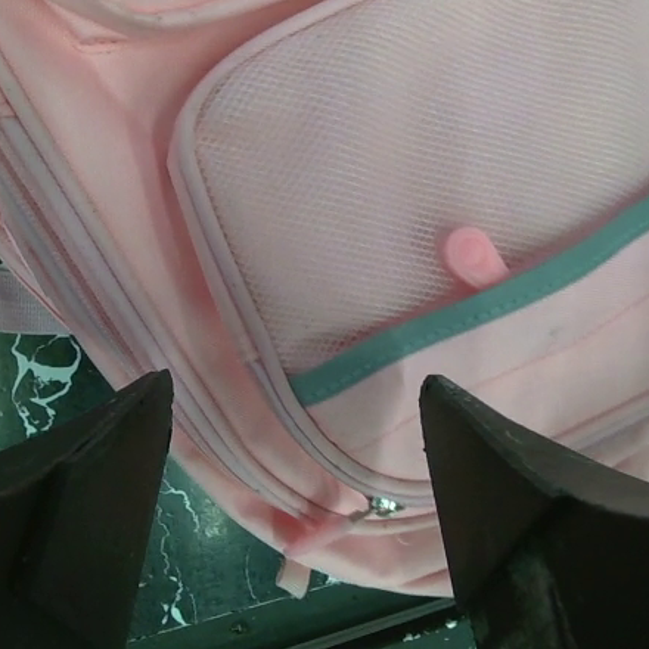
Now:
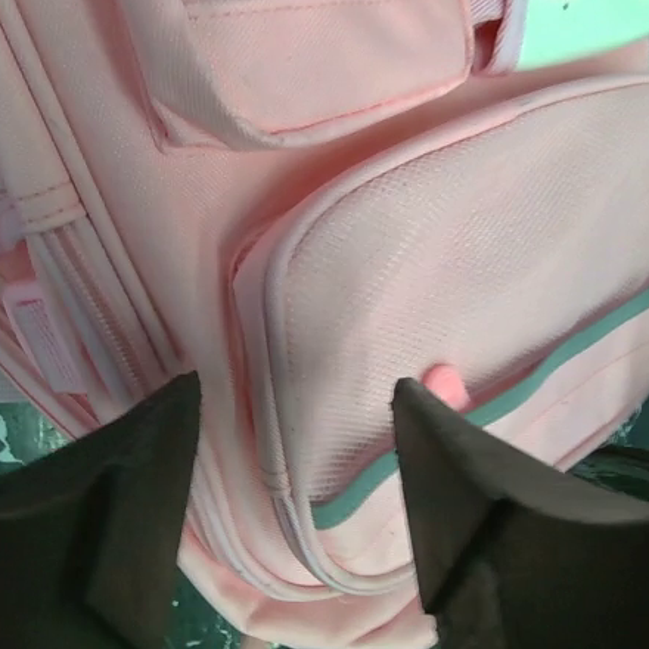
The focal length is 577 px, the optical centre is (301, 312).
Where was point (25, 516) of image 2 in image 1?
on the gripper
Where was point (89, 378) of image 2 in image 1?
moved
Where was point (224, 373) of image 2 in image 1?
moved
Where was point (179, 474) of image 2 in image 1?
on the gripper
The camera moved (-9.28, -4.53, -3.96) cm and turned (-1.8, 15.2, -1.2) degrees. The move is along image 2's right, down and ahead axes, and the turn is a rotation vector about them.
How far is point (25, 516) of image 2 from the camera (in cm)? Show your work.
Same point in image 1: it moves with the camera, so can't triangulate
Depth by eye ≈ 5.7 cm
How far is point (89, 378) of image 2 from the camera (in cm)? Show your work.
Same point in image 1: it moved, so can't triangulate
Depth by eye ≈ 14.4 cm
